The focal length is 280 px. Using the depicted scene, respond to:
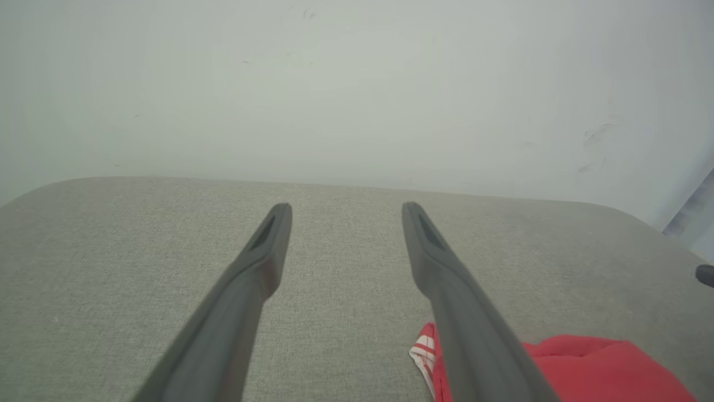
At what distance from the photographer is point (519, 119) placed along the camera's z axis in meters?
0.641

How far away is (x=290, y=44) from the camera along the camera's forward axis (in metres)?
0.502

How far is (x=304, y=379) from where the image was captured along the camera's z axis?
0.208m

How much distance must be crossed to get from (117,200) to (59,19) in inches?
14.35

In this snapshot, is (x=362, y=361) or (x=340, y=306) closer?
(x=362, y=361)

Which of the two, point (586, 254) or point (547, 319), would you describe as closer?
point (547, 319)

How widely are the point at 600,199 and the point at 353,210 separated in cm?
82.2

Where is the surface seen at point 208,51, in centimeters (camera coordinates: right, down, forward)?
(-26.8, -27.1, 49.1)

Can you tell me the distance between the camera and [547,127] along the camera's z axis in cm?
66.2

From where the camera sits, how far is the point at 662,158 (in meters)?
0.762

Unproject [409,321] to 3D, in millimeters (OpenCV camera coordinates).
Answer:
(48, 110, 262)

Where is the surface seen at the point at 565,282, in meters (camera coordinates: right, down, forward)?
(0.250, 0.098, 0.337)

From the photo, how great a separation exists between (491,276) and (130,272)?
37.8 centimetres

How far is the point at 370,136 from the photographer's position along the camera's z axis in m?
0.616

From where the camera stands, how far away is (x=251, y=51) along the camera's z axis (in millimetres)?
500

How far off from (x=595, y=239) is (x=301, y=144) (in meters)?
0.558

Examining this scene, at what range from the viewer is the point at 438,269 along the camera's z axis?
7.6 centimetres

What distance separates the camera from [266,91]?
0.540m

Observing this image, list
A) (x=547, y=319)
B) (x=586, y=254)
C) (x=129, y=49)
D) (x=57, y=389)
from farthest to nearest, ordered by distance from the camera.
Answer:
1. (x=129, y=49)
2. (x=586, y=254)
3. (x=547, y=319)
4. (x=57, y=389)

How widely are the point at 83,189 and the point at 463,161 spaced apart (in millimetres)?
718

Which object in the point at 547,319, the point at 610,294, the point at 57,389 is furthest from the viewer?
the point at 610,294

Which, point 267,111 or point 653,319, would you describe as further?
point 267,111

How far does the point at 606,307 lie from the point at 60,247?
1.951 ft
